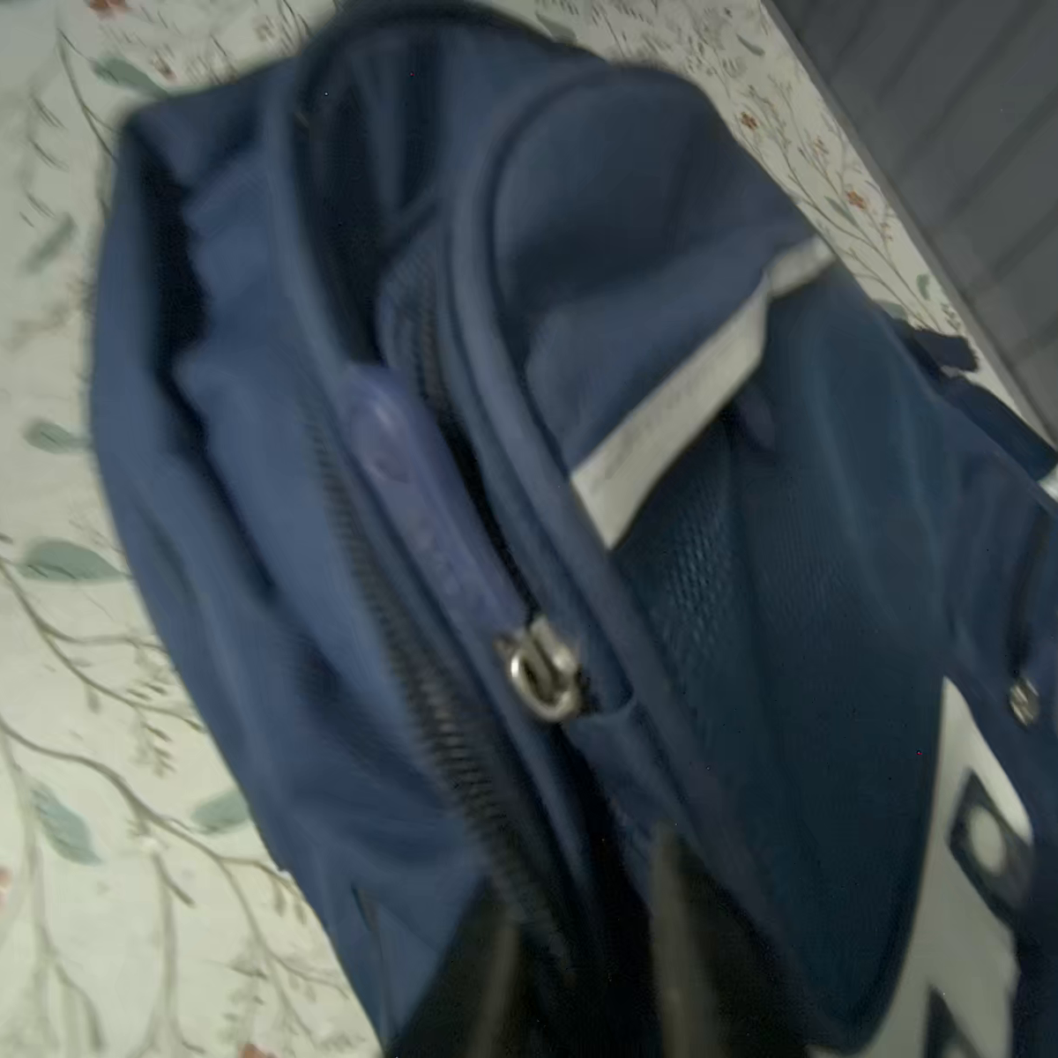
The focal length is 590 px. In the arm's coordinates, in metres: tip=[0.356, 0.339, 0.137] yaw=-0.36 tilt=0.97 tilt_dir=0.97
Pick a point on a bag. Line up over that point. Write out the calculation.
Bag: at (600, 545)
Where the gripper would land: (596, 853)
Error right in the image ≈ -0.010 m
Error up in the image ≈ 0.036 m
Image right, in the arm's axes = (cos(yaw), sin(yaw)) = (cos(-0.36), sin(-0.36)) = (0.936, -0.352)
Image up, in the arm's axes = (-sin(yaw), cos(yaw)) = (0.352, 0.936)
Move = error right · image right + error up · image up = -0.010 · (0.936, -0.352) + 0.036 · (0.352, 0.936) = (0.003, 0.037) m
Goal = tip + move = (0.356, 0.339) + (0.003, 0.037) = (0.359, 0.376) m
Length of the move = √(0.003² + 0.037²) = 0.037 m
Lined up already (within 0.02 m)? 0.037 ≥ 0.02, so no
